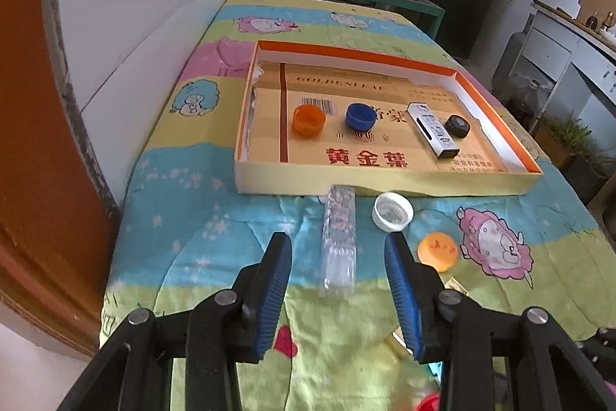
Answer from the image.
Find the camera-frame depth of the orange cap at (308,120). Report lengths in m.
Roughly 0.273 metres from the viewpoint.

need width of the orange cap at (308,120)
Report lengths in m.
Somewhere near 0.031 metres.

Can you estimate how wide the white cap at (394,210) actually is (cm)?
Maybe 3.1 centimetres.

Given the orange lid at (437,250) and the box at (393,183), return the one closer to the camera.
That's the orange lid.

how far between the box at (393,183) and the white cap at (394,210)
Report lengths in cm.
Somewhere around 2.1 centimetres.

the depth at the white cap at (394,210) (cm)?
It's roughly 22.3 centimetres from the lens.

